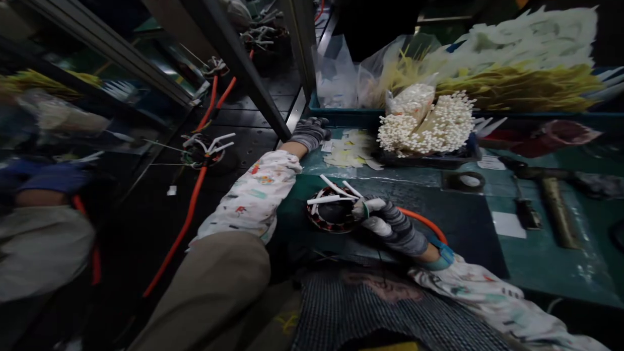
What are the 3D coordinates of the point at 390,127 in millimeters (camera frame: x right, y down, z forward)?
(155, -124, 309)

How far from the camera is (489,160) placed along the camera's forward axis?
39.4 cm

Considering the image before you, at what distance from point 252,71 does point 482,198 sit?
0.574m

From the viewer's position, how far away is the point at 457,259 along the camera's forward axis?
24.7 centimetres

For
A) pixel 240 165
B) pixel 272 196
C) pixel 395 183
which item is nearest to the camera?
pixel 272 196

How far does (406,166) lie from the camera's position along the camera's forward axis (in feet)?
1.336

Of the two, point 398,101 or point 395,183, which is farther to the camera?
point 395,183

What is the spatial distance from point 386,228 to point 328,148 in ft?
1.047

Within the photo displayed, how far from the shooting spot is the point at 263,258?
206mm

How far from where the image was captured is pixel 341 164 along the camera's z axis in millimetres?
427

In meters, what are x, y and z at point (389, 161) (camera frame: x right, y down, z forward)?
(0.202, -0.047, 0.411)

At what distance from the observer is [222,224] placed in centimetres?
23.1

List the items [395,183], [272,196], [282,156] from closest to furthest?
[272,196] < [282,156] < [395,183]

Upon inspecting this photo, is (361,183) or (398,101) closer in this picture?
(398,101)

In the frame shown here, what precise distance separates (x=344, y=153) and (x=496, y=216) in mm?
383

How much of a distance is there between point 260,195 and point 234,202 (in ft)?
0.135

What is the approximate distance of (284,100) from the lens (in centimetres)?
58.2

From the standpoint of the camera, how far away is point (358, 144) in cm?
44.5

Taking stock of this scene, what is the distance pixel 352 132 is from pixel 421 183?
0.846 ft

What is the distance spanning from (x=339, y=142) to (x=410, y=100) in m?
0.208

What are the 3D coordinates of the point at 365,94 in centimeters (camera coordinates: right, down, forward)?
(13.9, -27.8, 40.6)

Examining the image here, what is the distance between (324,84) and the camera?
0.448 metres

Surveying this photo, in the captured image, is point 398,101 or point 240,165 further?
point 240,165
